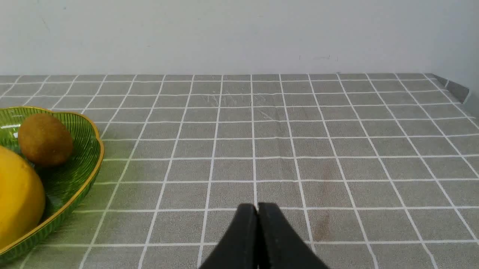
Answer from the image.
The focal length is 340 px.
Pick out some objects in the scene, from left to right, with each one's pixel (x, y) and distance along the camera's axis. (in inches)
1. yellow fruit: [22, 198], 11.3 in
2. brown potato: [43, 139], 13.8 in
3. green basket: [65, 185], 13.9 in

